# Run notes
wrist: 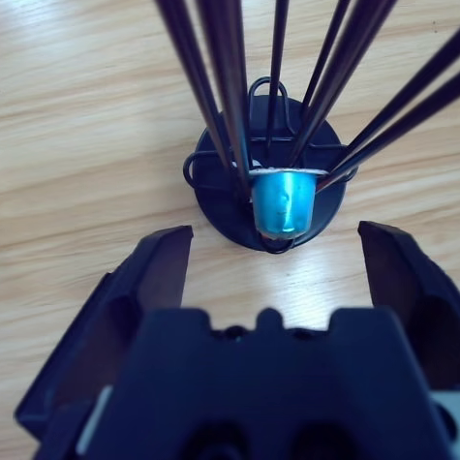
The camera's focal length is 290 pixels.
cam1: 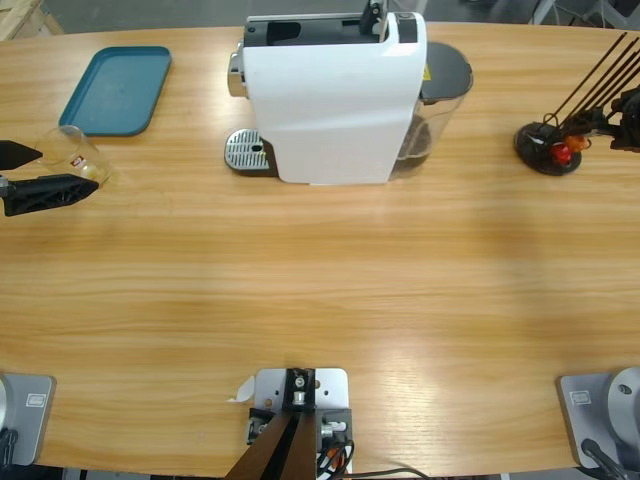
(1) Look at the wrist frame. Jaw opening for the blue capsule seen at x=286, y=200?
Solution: 25 mm, roughly.
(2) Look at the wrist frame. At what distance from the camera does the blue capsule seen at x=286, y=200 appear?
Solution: The camera is 107 mm from the blue capsule seen at x=286, y=200.
